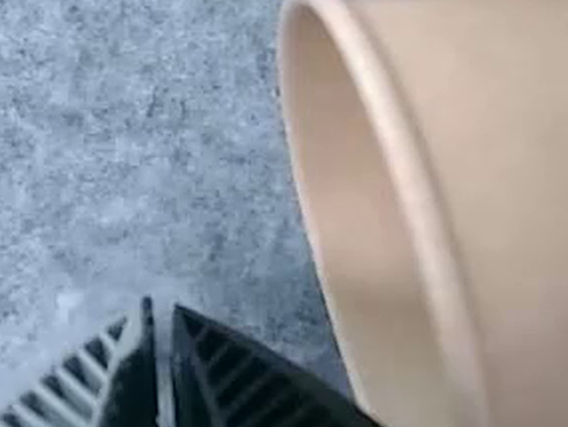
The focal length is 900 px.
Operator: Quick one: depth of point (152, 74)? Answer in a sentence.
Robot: It's 15.8 centimeters away.
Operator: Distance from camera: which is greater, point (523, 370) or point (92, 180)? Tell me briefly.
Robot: Farther: point (92, 180)
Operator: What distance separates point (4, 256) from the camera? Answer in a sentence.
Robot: I'd estimate 15.9 centimeters.
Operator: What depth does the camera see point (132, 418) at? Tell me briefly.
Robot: About 11.4 centimeters from the camera.
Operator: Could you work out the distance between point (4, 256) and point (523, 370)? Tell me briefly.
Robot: Just about 10.0 centimeters.
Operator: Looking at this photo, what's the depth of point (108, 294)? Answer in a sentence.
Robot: Point (108, 294) sits about 15.5 centimeters away.
